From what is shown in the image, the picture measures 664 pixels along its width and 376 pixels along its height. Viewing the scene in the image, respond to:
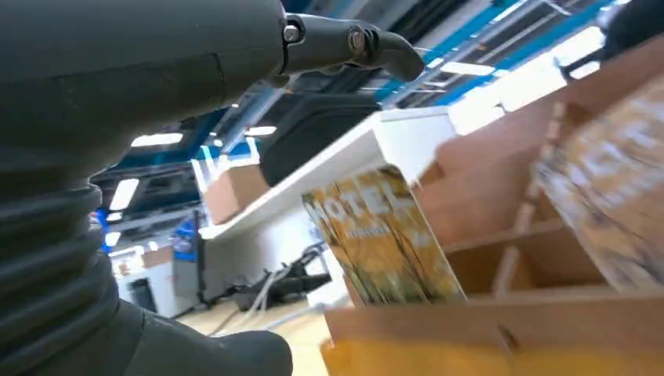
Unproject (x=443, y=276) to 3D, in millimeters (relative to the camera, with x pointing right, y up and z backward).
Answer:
(35, -29, -112)

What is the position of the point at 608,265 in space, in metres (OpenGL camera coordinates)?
(0.075, -0.021, -0.092)

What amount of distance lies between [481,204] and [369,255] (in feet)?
0.314

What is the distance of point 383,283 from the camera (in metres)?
0.132

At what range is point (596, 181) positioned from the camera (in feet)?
0.311

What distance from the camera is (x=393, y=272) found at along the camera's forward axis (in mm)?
125

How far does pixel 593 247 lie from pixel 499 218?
9.1cm

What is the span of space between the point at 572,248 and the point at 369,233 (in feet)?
0.218

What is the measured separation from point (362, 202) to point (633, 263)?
0.076 metres

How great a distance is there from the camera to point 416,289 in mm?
122

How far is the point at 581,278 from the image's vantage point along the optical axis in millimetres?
108

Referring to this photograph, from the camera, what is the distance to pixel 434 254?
10.9cm

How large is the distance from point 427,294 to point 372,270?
0.075 feet

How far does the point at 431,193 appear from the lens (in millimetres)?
214

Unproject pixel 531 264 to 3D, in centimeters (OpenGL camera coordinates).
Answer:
(6.9, -2.7, -11.9)

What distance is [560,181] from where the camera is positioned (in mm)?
102

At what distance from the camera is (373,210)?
114 millimetres
